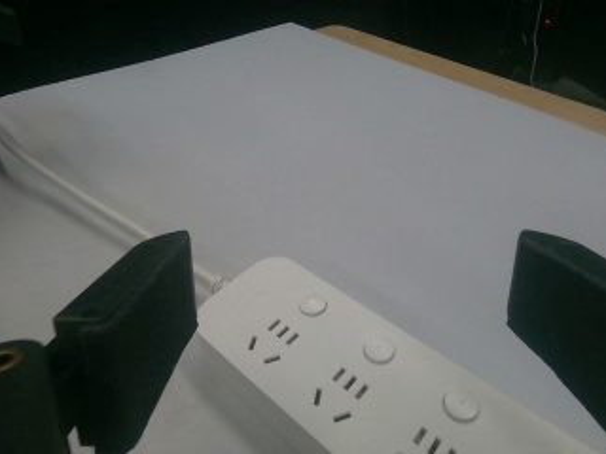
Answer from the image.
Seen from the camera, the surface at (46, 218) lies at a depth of 12.9 inches.
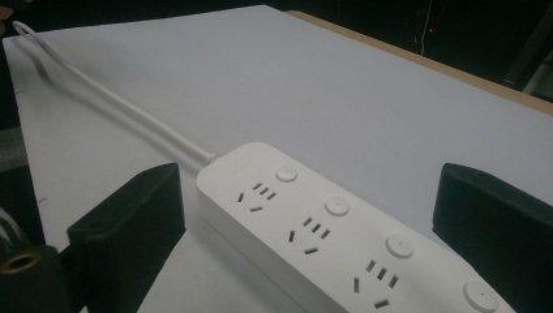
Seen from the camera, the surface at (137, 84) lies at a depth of 13.8 inches.
